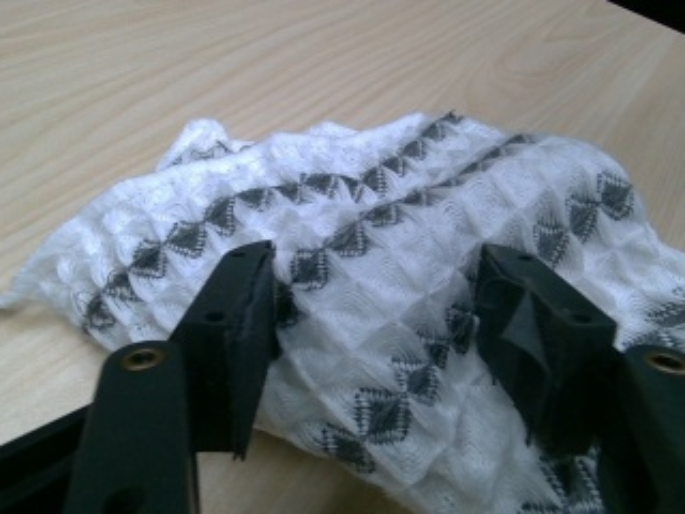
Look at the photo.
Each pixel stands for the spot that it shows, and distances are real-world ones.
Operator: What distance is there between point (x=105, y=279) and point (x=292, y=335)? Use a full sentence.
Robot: The real-world distance between point (x=105, y=279) and point (x=292, y=335) is approximately 0.04 m.
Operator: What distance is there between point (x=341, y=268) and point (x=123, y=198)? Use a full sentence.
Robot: The real-world distance between point (x=341, y=268) and point (x=123, y=198) is approximately 0.05 m.
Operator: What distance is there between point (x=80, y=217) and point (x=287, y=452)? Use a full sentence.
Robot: The real-world distance between point (x=80, y=217) and point (x=287, y=452) is approximately 0.08 m.
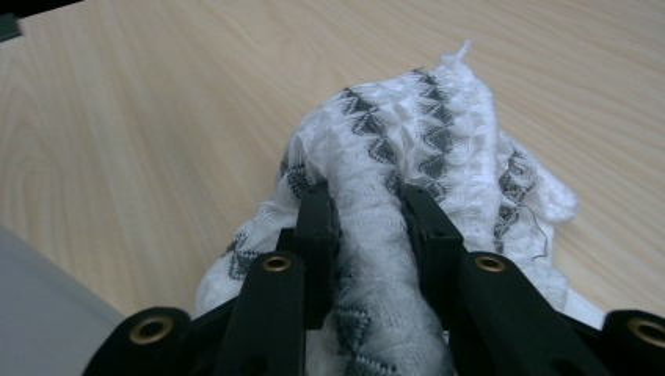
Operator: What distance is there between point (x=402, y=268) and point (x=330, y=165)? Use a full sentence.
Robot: The real-world distance between point (x=402, y=268) and point (x=330, y=165) is approximately 0.04 m.
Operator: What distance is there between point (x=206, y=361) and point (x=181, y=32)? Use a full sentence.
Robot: The real-world distance between point (x=206, y=361) and point (x=181, y=32) is approximately 0.28 m.
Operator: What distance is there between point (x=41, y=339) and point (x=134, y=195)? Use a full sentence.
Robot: The real-world distance between point (x=41, y=339) and point (x=134, y=195) is approximately 0.07 m.
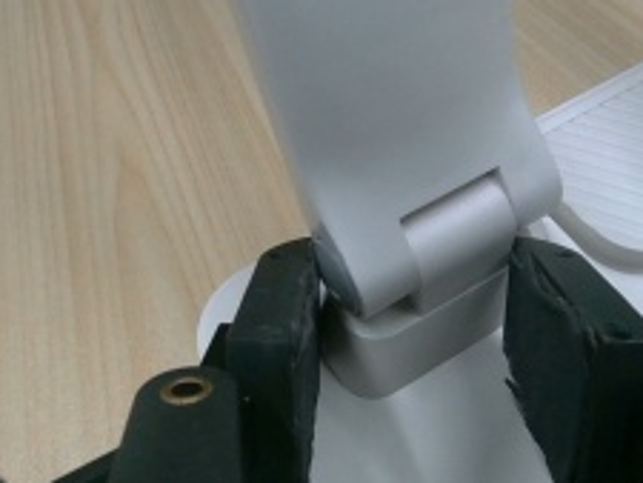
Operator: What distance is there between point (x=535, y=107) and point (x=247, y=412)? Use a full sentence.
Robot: The real-world distance between point (x=535, y=107) and point (x=247, y=412) is approximately 0.13 m.
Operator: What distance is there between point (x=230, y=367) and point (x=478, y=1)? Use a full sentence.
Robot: The real-world distance between point (x=230, y=367) and point (x=478, y=1) is approximately 0.06 m.
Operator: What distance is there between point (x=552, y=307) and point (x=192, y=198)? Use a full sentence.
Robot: The real-world distance between point (x=552, y=307) and point (x=192, y=198) is approximately 0.11 m.
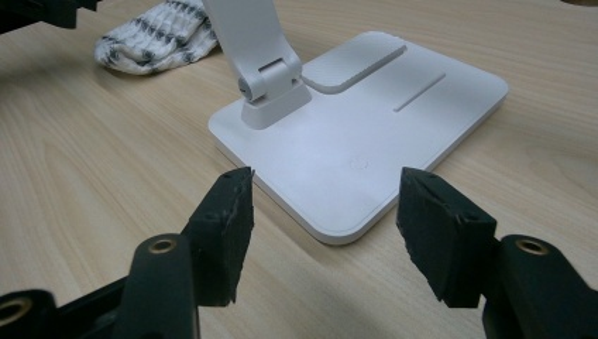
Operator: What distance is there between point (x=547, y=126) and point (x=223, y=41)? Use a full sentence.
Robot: The real-world distance between point (x=547, y=126) and point (x=223, y=41) is approximately 0.20 m.
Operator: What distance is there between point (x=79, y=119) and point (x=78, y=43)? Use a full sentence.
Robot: The real-world distance between point (x=79, y=119) and point (x=78, y=43) is approximately 0.17 m.
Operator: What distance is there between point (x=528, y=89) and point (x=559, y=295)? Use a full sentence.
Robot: The real-world distance between point (x=528, y=89) and point (x=559, y=295) is approximately 0.22 m.
